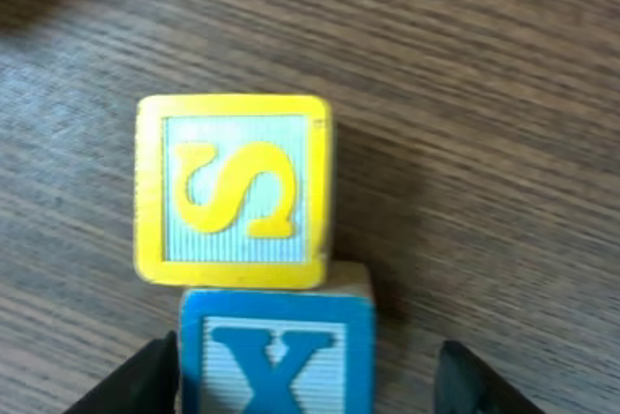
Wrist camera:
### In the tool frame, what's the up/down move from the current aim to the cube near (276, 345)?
Looks like 0.014 m up.

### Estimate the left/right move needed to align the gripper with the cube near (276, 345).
That's 0.004 m left.

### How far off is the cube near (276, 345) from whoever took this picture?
Roughly 0.080 m.

